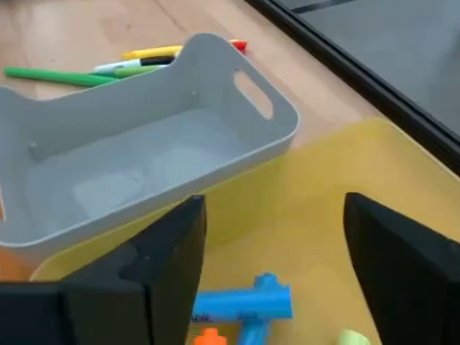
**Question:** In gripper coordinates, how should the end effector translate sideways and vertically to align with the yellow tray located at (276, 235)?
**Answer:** 2 cm to the right and 10 cm down

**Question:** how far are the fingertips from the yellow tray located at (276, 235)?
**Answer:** 17 cm

